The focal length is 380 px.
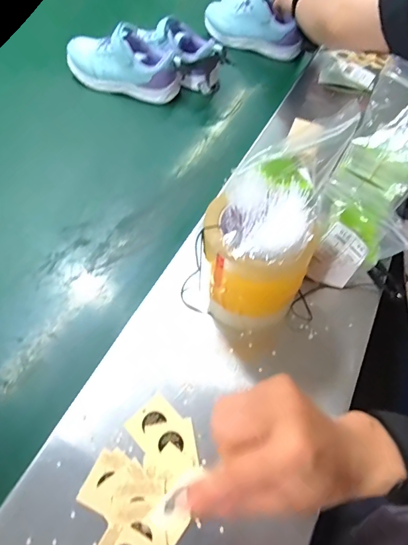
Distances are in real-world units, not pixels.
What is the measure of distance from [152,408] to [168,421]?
2.0cm

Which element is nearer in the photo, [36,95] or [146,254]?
[146,254]

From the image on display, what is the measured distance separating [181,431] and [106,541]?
0.10 m

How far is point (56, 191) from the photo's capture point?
2.033 feet

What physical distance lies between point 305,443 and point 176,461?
166 mm

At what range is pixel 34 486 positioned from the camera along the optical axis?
32.5cm

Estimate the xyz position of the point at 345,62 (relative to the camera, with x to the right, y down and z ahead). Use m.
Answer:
(0.268, -0.397, 0.728)

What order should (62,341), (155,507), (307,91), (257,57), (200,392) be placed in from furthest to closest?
(257,57)
(307,91)
(62,341)
(200,392)
(155,507)

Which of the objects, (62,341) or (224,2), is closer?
(62,341)

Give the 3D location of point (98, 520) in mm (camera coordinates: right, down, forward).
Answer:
(-87, 204, 317)

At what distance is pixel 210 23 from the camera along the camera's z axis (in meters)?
0.82

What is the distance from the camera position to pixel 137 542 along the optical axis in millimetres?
307

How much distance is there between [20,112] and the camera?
0.64 meters

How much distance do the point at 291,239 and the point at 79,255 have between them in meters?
0.28

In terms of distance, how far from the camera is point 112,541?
0.31m

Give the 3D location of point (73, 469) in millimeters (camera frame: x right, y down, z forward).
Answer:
(-114, 171, 336)

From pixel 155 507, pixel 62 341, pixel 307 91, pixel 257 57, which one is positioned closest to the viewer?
pixel 155 507

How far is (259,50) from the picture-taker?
2.602 feet

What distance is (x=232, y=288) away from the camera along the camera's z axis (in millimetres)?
360

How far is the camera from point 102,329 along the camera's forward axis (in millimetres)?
449

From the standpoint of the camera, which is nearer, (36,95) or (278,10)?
(36,95)

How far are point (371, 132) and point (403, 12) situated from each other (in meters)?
0.15

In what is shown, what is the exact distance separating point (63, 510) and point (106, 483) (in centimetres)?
3.8
